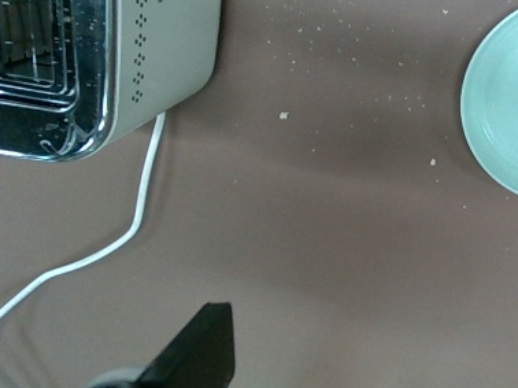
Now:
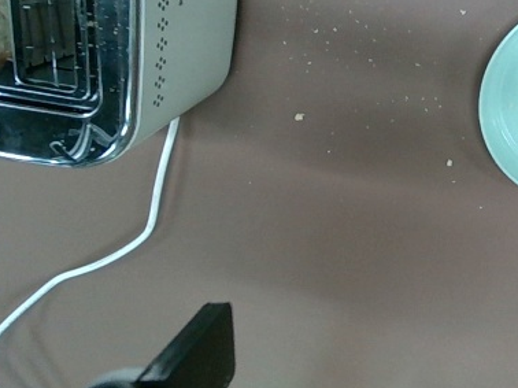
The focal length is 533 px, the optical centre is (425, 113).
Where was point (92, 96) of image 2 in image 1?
[69, 91]
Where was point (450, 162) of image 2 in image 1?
[433, 161]
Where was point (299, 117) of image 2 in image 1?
[284, 115]
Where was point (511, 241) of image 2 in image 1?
[495, 241]
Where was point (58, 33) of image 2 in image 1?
[38, 29]
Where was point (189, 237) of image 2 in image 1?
[175, 235]
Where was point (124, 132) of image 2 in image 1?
[101, 127]
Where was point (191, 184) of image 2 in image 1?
[176, 182]
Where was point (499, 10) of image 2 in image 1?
[481, 10]
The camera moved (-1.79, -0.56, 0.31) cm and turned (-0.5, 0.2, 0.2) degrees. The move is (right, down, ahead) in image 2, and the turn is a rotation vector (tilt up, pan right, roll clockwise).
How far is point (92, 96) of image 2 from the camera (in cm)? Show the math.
Same point in image 1: (69, 91)
Lens distortion: small
Without the rotation = (69, 91) rotated by (0.5, -0.2, -0.2) degrees = (66, 88)
Disparity in x = 66 - 92 = -26 px
Pixels from centre = 66 - 425 = -359 px
Depth = (focal length * move right - pixels from centre * move ahead) / disparity = (533 * (-1.79) - (-359) * 0.31) / (-26) = (-954.07 - (-111.29)) / (-26) = -842.78 / (-26) = 32.4 cm
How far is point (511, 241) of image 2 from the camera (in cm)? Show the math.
Same point in image 1: (495, 241)
Lens distortion: small
Without the rotation = (495, 241) rotated by (0.5, -0.2, -0.2) degrees = (493, 236)
Disparity in x = 493 - 511 = -18 px
Pixels from centre = 493 - 425 = 68 px
Depth = (focal length * move right - pixels from centre * move ahead) / disparity = (533 * (-1.79) - 68 * 0.31) / (-18) = (-954.07 - 21.08) / (-18) = -975.15 / (-18) = 54.2 cm
